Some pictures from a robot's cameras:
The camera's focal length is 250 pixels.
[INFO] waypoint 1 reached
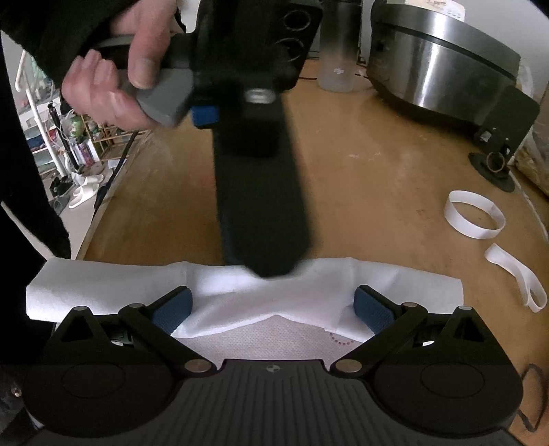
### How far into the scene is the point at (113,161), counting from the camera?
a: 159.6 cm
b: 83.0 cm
a

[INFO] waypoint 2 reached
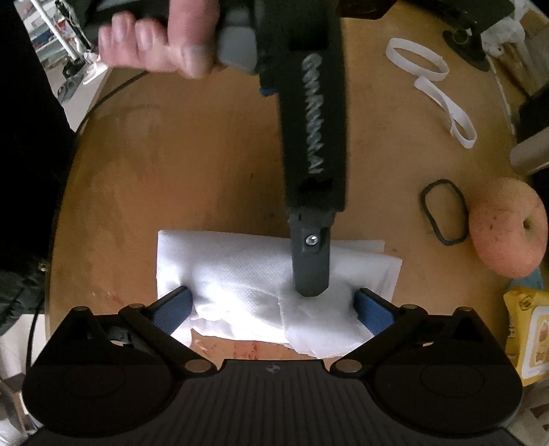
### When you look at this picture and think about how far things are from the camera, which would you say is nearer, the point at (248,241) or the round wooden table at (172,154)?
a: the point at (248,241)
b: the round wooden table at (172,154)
a

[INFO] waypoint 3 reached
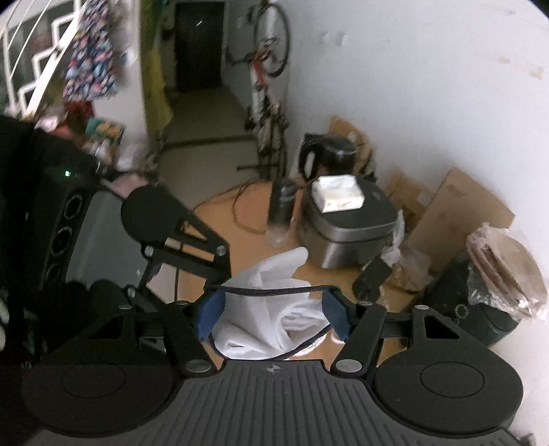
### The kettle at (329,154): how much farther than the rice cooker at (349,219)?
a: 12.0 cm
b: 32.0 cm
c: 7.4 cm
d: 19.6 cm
d

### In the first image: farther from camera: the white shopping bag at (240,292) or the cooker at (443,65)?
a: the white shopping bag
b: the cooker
b

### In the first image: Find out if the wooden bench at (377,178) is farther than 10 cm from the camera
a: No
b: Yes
b

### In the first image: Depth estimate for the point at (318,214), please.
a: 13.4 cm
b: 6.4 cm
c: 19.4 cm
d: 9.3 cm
c

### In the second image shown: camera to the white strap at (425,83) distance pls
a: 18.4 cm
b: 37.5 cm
a

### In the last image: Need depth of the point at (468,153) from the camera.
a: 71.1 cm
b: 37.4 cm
a

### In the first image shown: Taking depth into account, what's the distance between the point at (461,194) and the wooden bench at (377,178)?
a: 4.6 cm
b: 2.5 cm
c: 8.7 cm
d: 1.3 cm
c

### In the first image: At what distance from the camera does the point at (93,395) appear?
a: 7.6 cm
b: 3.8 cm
b

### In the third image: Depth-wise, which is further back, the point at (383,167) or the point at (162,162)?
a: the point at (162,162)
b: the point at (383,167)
a

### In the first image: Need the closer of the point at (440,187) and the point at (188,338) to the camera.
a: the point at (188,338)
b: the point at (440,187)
a

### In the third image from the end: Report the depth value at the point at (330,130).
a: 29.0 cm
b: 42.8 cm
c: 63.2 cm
a

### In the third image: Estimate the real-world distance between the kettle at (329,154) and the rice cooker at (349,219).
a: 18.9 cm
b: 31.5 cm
b

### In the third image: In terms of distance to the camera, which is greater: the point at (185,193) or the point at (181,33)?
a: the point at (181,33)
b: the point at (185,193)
a

